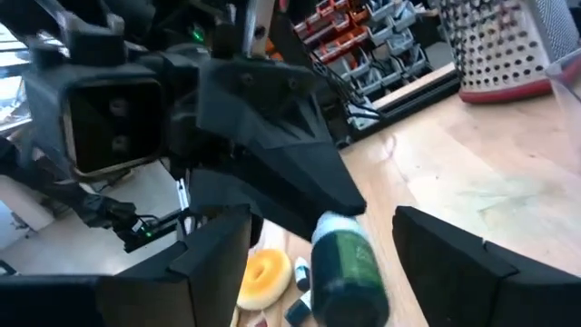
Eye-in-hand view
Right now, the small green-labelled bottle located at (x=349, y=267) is 3.5 cm from the gripper tips.
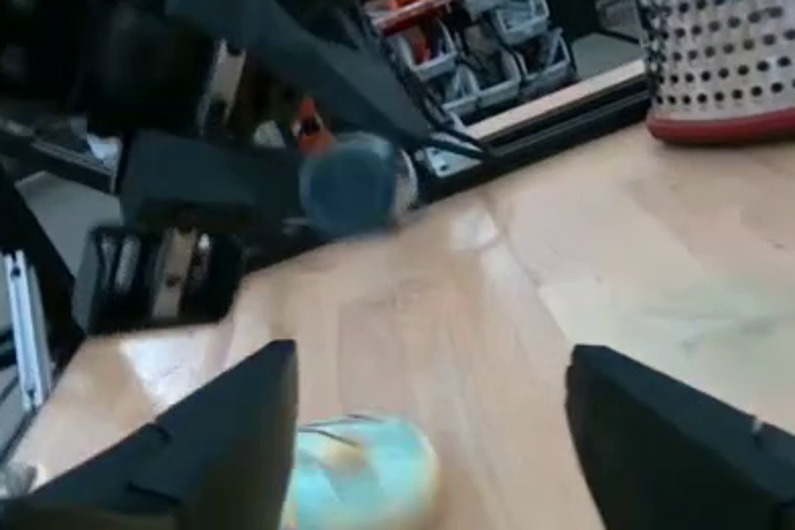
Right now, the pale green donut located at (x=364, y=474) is 20.3 cm from the gripper tips.
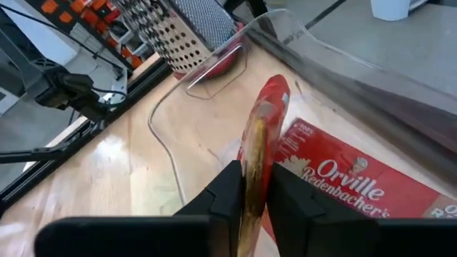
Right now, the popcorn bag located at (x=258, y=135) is 2.7 cm from the gripper tips.
